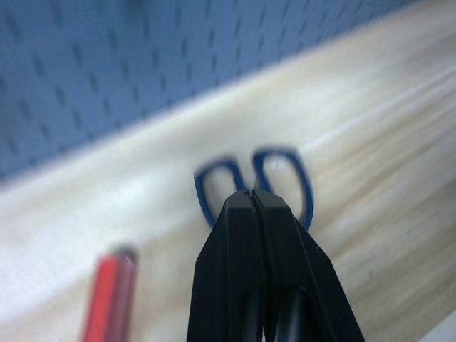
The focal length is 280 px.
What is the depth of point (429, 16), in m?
0.307
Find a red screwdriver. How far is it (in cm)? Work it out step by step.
Pixel: (107, 299)
Edges: (91, 295), (131, 301)
Size in pixels = sqrt((131 - 91)**2 + (301 - 295)**2) = 40 px
True size ~ 2.5 cm
Distance = focal length * true size / size in pixels = 280 * 2.5 / 40 = 17.5 cm
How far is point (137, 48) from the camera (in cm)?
20.1
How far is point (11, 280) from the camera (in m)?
0.198
